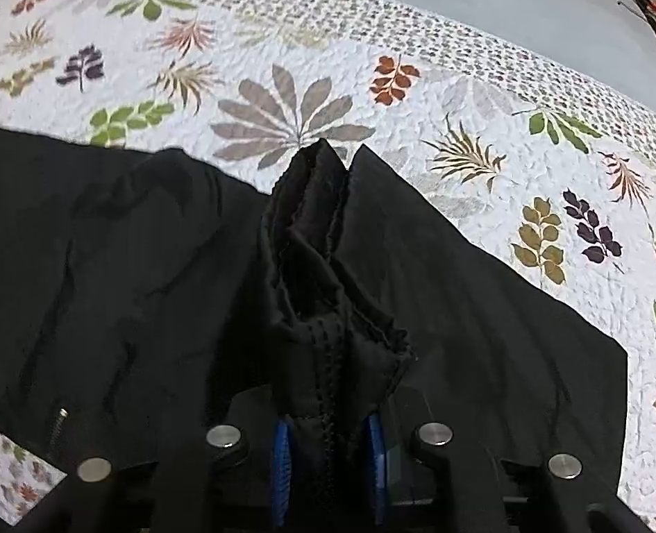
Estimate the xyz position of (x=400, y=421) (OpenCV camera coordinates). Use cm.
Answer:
(1.5, 3.3, 8.5)

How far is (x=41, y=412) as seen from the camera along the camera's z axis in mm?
210

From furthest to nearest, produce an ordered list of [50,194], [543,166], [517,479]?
1. [543,166]
2. [50,194]
3. [517,479]

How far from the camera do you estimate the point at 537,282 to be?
347 millimetres

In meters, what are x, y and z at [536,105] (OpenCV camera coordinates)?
(0.284, -0.215, 0.502)

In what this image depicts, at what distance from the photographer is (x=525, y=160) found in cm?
43.1

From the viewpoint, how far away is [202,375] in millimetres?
246

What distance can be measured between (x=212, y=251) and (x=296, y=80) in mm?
278

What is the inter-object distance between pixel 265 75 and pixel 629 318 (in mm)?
480

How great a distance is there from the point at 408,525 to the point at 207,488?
0.119ft

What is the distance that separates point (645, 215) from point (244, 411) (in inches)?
21.00

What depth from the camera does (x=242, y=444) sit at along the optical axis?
0.251ft

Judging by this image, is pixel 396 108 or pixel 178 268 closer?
pixel 178 268

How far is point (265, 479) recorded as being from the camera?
0.07 m

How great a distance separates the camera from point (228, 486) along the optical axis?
0.07m

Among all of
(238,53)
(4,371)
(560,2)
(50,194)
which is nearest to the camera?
(4,371)

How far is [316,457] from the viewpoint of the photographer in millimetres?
92

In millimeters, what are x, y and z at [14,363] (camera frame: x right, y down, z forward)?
(-200, 65, 215)

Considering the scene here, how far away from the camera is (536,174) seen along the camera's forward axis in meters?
0.42

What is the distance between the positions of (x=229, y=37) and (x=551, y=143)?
0.44 meters

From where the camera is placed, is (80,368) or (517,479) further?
(80,368)

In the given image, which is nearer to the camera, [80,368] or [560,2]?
[80,368]

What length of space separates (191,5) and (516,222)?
540 mm
